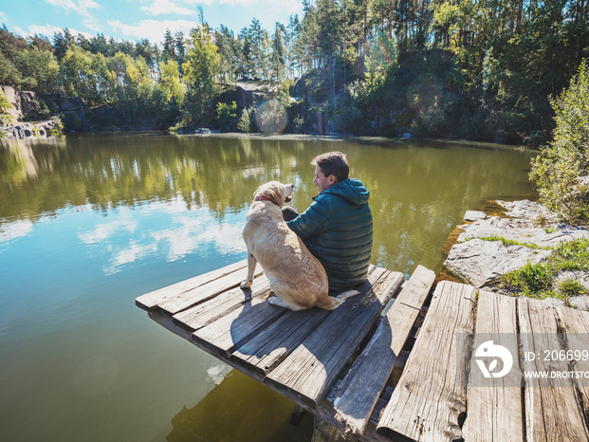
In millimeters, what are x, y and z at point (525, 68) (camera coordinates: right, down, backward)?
(24821, -16305, -29806)

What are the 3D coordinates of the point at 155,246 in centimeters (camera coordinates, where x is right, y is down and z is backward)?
(-353, 64, -748)

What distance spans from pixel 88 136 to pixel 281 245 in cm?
5906

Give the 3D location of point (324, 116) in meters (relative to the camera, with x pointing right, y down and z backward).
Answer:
(5.09, -17.29, -47.33)

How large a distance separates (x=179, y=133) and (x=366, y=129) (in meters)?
35.8

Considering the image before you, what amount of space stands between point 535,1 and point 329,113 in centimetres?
2783

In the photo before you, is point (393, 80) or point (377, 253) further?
point (393, 80)

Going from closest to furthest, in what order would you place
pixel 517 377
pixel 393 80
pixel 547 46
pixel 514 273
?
pixel 517 377
pixel 514 273
pixel 547 46
pixel 393 80

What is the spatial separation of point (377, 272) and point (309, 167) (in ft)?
44.2

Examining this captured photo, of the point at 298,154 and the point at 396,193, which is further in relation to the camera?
the point at 298,154

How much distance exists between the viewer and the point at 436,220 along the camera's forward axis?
8.79 metres

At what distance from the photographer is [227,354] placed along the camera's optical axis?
2.56 metres

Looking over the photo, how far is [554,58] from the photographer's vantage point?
1090 inches

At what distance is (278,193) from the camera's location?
3.45m

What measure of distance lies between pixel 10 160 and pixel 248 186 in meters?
19.7

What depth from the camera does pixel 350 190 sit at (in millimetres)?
2915

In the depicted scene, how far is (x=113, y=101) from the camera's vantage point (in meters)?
76.6

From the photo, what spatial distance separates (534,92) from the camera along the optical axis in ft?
93.8

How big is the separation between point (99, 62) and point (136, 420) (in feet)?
307

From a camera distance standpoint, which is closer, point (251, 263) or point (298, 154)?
point (251, 263)

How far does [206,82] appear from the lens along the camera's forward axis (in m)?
62.2

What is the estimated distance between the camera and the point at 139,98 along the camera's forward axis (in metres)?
75.1

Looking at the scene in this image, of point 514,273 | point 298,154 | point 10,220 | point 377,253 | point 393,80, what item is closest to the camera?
point 514,273
